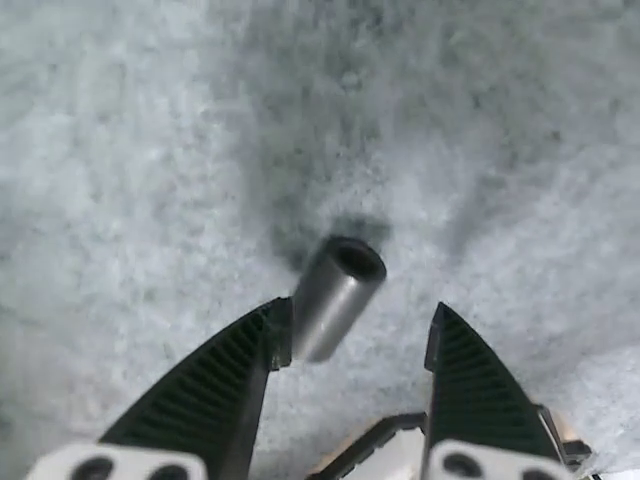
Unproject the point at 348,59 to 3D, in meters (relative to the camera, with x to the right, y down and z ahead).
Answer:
(0.004, -0.038, 0.095)

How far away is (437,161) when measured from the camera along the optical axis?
113 millimetres

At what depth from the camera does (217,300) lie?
0.132 metres

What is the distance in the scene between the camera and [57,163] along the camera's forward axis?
10.0 centimetres

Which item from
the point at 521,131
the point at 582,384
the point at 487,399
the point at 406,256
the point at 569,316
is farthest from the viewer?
the point at 582,384

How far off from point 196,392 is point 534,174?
0.098 meters

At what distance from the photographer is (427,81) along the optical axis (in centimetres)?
10.0

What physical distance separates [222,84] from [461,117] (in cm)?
5.5

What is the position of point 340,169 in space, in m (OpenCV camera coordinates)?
(0.003, -0.017, 0.111)

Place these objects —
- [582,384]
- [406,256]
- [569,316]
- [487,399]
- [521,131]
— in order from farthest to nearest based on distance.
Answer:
[582,384]
[569,316]
[406,256]
[521,131]
[487,399]

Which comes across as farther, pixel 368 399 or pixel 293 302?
pixel 368 399

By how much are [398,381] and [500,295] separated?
5.2 cm

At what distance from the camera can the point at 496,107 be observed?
0.106 metres

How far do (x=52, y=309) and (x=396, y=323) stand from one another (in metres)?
0.102

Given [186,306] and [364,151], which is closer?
[364,151]

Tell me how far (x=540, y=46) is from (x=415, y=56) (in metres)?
0.028

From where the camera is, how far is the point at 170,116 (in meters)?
0.097

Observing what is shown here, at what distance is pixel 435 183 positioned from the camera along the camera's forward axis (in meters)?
0.117

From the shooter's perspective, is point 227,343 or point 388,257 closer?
point 227,343

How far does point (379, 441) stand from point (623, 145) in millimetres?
141

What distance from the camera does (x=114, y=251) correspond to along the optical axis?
116 mm

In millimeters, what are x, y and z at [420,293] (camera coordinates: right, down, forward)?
(29, 17, 143)

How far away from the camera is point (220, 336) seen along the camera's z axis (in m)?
0.110
